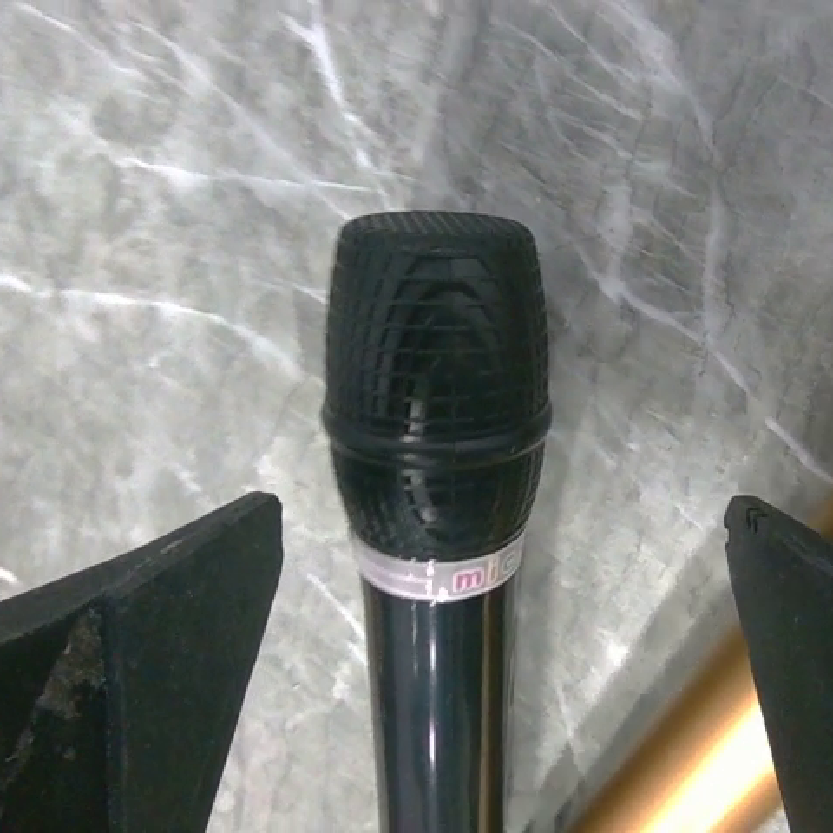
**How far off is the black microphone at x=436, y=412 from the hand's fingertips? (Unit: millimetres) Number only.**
29

